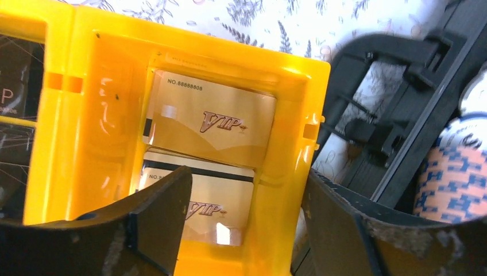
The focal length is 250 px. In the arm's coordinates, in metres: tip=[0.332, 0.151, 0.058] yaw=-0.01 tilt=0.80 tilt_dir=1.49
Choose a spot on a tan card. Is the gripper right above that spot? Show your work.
Tan card: pixel (208, 122)
Going straight down, the gripper lands at: (243, 167)
Offset right in the image: about -0.022 m
Offset up in the image: about 0.029 m
Image right, in the arm's axes = (cos(yaw), sin(yaw)) = (cos(-0.01), sin(-0.01)) = (1.000, -0.010)
Image up, in the arm's axes = (-sin(yaw), cos(yaw)) = (0.010, 1.000)
Move = offset right * image right + offset up * image up = -0.022 * (1.000, -0.010) + 0.029 * (0.010, 1.000) = (-0.022, 0.029) m
Target = tip + move = (0.332, 0.151) + (-0.022, 0.029) = (0.310, 0.180) m
Distance to move = sqrt((-0.022)^2 + 0.029^2) = 0.036 m
Lined up (within 0.02 m)? 0.036 >= 0.02, so no
